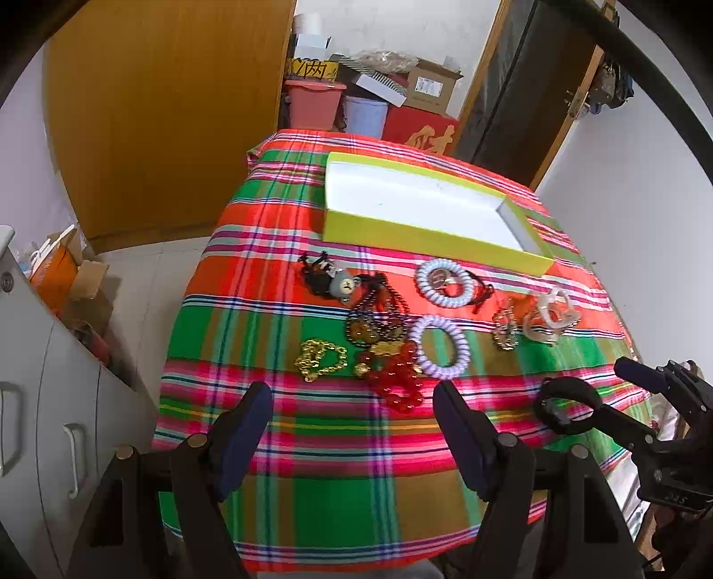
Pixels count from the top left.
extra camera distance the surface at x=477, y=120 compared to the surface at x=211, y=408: 1.257 meters
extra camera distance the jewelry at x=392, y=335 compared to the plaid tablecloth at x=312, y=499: 0.072 meters
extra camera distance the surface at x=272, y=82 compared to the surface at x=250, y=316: 0.333 meters
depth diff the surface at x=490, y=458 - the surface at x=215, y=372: -0.090 meters
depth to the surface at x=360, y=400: 0.165 meters
